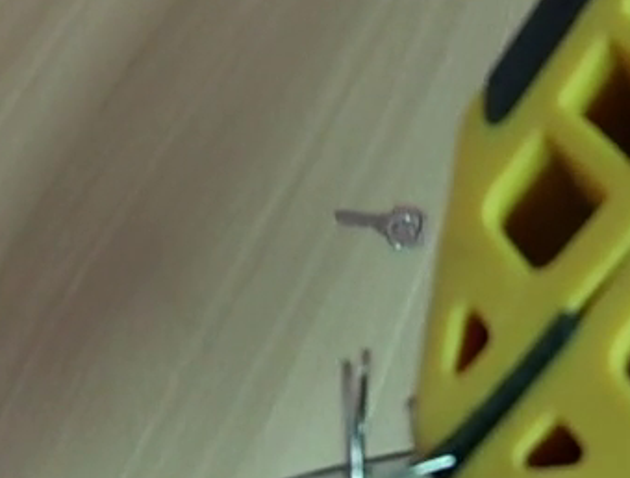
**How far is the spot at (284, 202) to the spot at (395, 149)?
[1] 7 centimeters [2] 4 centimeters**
[1] 7 centimeters

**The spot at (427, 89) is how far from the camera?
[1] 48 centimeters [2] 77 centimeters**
[1] 48 centimeters

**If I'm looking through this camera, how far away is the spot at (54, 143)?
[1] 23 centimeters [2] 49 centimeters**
[2] 49 centimeters

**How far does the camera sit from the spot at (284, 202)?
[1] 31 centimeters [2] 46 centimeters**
[2] 46 centimeters

